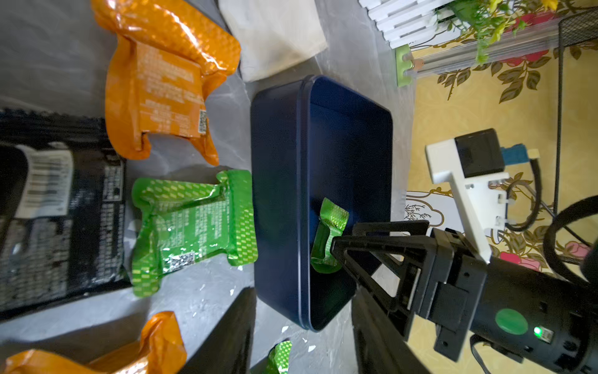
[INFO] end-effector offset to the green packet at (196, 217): Left 2.6 inches; up 0.4 inches; forward 1.8 inches
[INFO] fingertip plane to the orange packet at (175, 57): 2.8 inches
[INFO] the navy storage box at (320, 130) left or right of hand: Right
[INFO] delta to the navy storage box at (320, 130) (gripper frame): Right 1.0 inches; up 1.1 inches; forward 7.2 inches
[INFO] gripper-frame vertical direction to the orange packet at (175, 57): Up
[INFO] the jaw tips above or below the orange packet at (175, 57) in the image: Below
